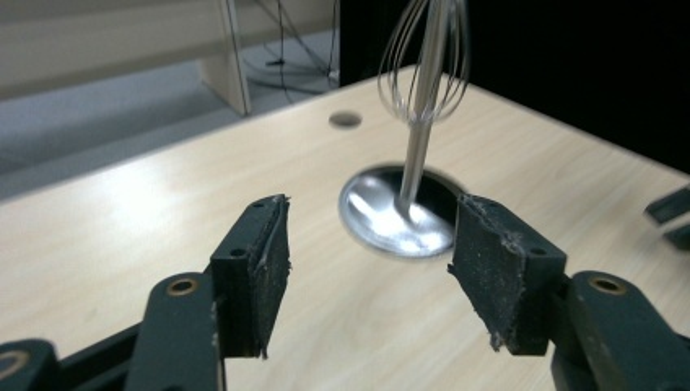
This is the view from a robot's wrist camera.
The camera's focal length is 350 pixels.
what is distance between the whisk at (427, 56) and the point at (253, 33)
They're about 153.5 cm apart.
what is distance between the point at (547, 160) and the point at (244, 271)
They're about 49.8 cm apart.
what is distance between the point at (223, 44) and the point at (345, 118)
They're about 127.0 cm apart.
what is distance between the point at (173, 136) and the point at (142, 189)
They're about 142.1 cm apart.
Tell me the distance between the camera and the whisk at (427, 56).
The camera is 28.0 cm from the whisk at (427, 56).
